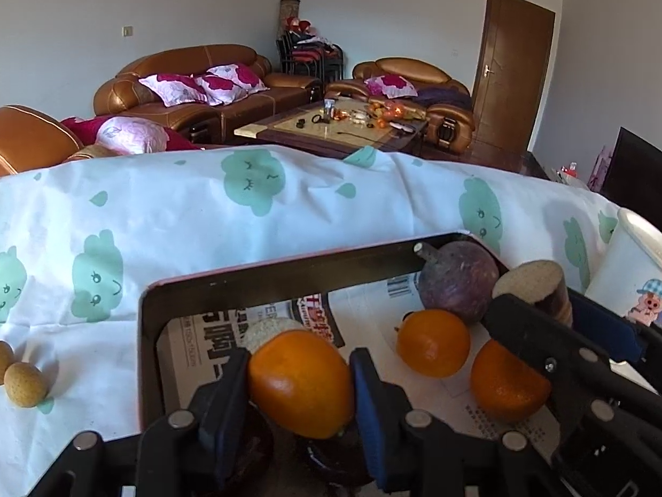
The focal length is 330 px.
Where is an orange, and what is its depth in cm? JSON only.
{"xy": [302, 383], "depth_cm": 9.7}
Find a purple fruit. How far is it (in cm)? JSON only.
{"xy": [459, 281], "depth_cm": 16.2}
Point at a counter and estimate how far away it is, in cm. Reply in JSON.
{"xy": [149, 230], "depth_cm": 19.6}
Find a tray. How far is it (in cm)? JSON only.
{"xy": [256, 278], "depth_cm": 16.2}
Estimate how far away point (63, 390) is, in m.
0.137
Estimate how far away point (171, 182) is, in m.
0.200
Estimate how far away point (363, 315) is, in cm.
19.0
